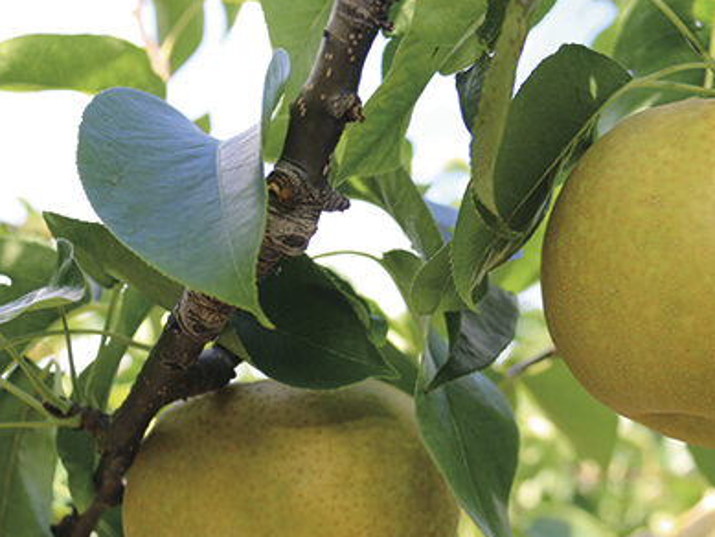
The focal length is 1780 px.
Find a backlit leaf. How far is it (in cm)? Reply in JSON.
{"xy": [175, 192], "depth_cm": 39.3}
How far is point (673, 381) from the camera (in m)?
0.419
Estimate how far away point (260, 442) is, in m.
0.505
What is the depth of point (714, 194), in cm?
41.2
